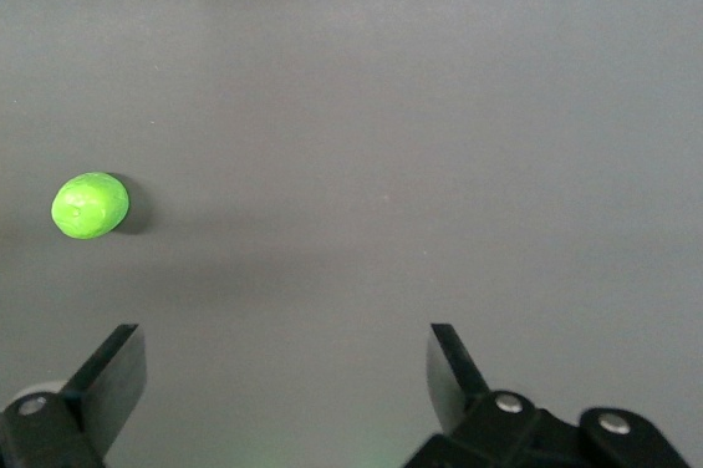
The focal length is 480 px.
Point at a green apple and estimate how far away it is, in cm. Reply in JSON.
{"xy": [90, 205], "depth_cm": 51.8}
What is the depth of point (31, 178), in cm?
58.3
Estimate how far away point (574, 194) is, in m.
0.58
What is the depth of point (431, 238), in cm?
59.2
